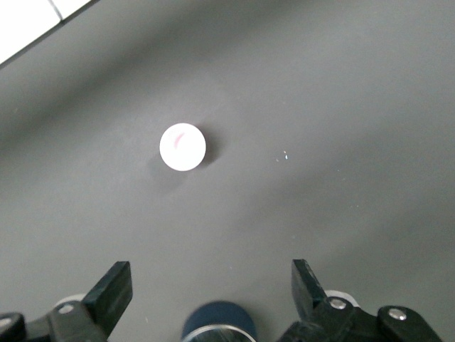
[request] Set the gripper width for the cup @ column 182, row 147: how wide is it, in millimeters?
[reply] 78 millimeters
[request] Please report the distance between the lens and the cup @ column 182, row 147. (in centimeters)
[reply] 48.2 centimeters
